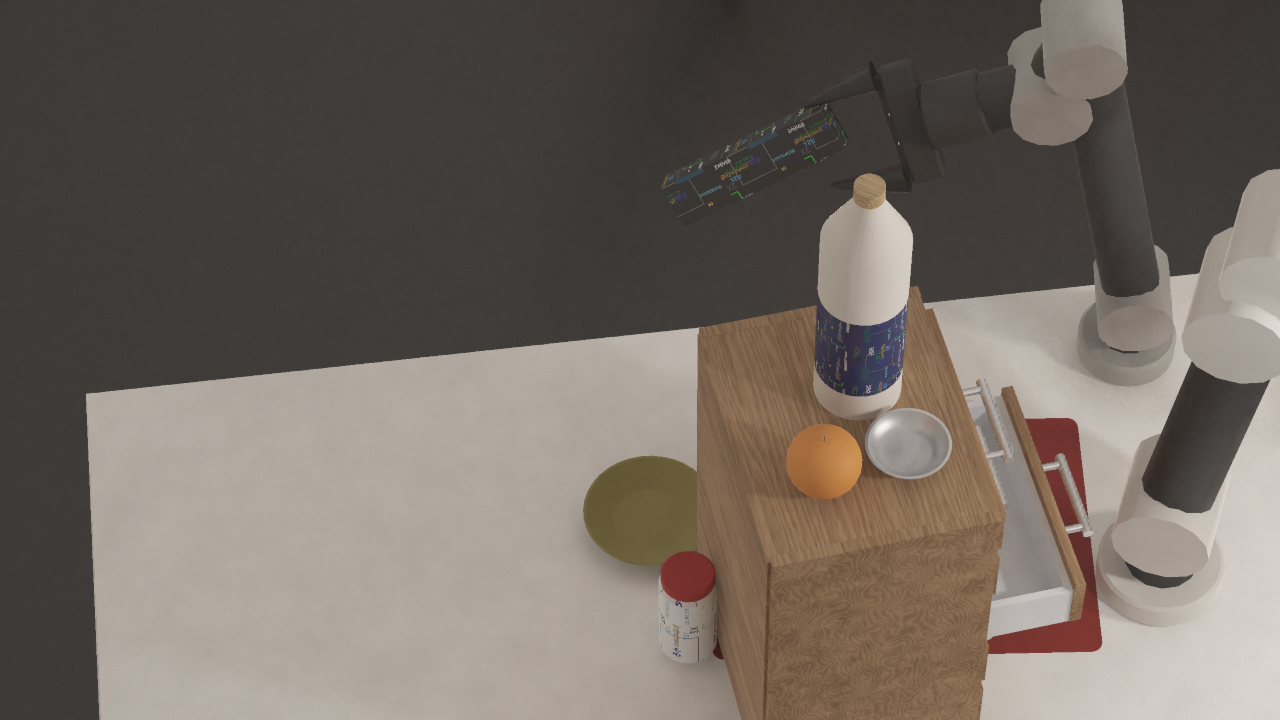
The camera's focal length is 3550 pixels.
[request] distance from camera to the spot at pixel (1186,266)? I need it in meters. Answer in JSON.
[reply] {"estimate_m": 5.14}
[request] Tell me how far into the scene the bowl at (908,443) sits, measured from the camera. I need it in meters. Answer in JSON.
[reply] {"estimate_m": 3.49}
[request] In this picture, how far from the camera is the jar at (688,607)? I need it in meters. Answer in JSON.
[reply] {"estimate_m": 3.75}
